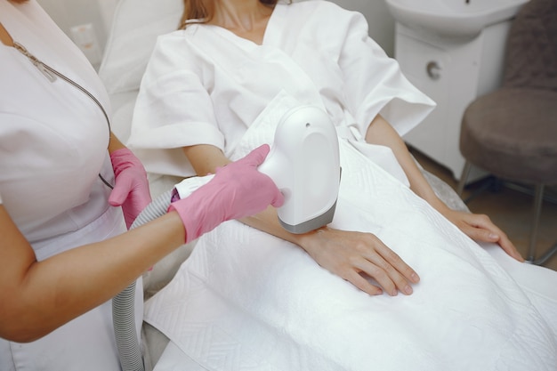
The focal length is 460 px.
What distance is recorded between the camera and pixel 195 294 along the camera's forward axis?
0.93 metres

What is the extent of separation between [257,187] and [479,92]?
5.20ft

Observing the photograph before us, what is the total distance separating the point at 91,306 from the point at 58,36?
0.54 metres

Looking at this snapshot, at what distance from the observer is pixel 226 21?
1.33m

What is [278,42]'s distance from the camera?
1257 mm

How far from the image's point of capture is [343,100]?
49.6 inches

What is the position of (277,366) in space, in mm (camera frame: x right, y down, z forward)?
(-2, 300, 770)

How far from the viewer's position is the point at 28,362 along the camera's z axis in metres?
0.72

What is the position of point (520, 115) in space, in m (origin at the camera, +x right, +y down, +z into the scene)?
(0.90, -0.26, 1.73)

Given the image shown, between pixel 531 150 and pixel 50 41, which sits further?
pixel 531 150

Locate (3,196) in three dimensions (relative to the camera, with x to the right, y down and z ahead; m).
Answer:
(-0.37, 0.01, 0.62)

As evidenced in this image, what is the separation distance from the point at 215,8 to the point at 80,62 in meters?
0.59

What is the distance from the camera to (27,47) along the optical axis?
2.35ft

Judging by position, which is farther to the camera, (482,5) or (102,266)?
(482,5)

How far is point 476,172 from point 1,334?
80.8 inches

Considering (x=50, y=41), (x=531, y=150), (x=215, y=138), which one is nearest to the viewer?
(x=50, y=41)

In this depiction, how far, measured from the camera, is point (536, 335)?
0.74m

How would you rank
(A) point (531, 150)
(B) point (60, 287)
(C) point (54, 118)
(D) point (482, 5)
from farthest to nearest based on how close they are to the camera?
(D) point (482, 5), (A) point (531, 150), (C) point (54, 118), (B) point (60, 287)

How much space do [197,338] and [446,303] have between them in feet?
1.43

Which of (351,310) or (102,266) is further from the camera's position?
(351,310)

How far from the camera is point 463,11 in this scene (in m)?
2.09

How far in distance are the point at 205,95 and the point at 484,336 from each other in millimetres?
836

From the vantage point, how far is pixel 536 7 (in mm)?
1743
